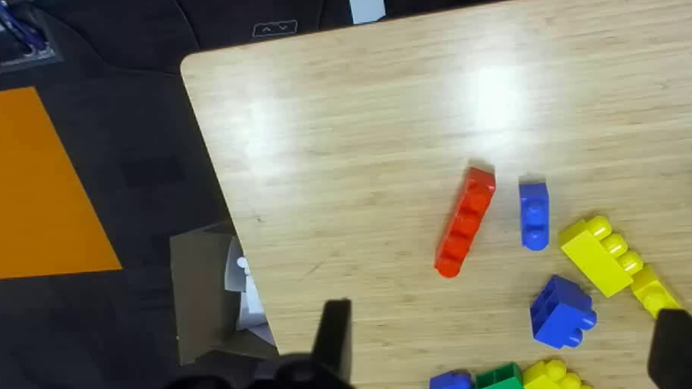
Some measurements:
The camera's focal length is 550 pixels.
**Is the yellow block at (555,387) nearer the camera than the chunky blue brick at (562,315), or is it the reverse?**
The chunky blue brick is closest.

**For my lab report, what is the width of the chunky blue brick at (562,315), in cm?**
roughly 7.2 centimeters

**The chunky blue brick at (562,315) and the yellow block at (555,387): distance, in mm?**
~161 millimeters

